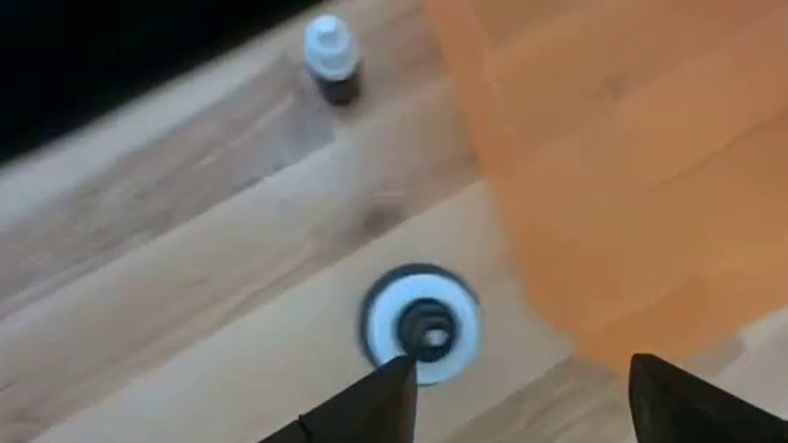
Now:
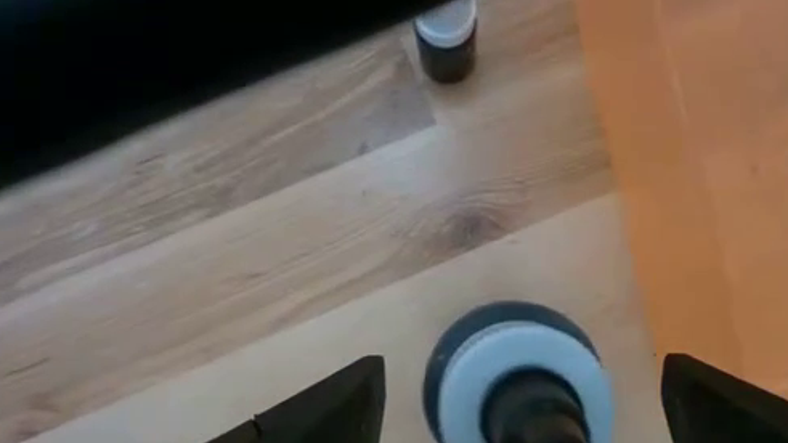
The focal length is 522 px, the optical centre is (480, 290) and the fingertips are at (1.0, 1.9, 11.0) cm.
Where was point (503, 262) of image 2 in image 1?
[404, 242]
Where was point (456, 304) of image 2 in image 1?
[371, 278]
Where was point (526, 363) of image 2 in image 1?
[417, 300]
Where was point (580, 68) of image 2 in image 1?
[445, 83]
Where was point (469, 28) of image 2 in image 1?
[354, 64]
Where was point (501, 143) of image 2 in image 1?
[391, 150]
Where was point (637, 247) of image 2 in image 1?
[505, 219]
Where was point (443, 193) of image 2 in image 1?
[350, 195]
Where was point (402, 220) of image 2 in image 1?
[319, 220]
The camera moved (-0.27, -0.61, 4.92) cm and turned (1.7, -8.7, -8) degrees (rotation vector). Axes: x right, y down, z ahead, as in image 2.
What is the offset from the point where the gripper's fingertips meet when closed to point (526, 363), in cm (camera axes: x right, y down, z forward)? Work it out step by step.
In image 1: (417, 300)
Lens distortion: small
With the camera's turn undone = (417, 300) rotated by (-1.7, 8.7, 8) degrees = (494, 312)
Shift in y = 312 - 363 = -51 px
Pixels from centre = 312 - 290 = 22 px
Depth = (focal length * move down - pixels from centre * move ahead) / shift = (522 * (-0.61) - 22 * 4.92) / (-51) = (-318.42 - 108.24) / (-51) = -426.66 / (-51) = 8.4 cm
Right of the camera = (x - centre x) * depth / focal length = (526 - 480) * 8.4 / 522 = 0.7 cm
Down from the camera = (y - centre y) * depth / focal length = (363 - 290) * 8.4 / 522 = 1.2 cm
From the fingertips = (right, down, depth) - fingertips = (0.7, 1.2, 8.4) - (1.0, 1.9, 11.0) = (-0.3, -0.7, -2.6) cm
Is that point where the fingertips would close? maybe
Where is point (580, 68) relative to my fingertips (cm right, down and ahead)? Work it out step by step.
In image 1: (445, 83)
Lens distortion: small
With the camera's turn undone = (445, 83) rotated by (-1.7, 8.7, 8) degrees = (552, 102)
Shift in y = 102 - 68 = 34 px
Pixels from centre = 102 - 290 = -188 px
Depth = (focal length * move down - pixels from centre * move ahead) / shift = (522 * (-0.61) - (-188) * 4.92) / 34 = (-318.42 - (-924.96)) / 34 = 606.54 / 34 = 17.8 cm
Right of the camera = (x - centre x) * depth / focal length = (580 - 480) * 17.8 / 522 = 3.4 cm
Down from the camera = (y - centre y) * depth / focal length = (68 - 290) * 17.8 / 522 = -7.6 cm
From the fingertips = (right, down, depth) - fingertips = (3.4, -7.6, 17.8) - (1.0, 1.9, 11.0) = (2.4, -9.5, 6.8) cm
Is that point where the fingertips would close? no
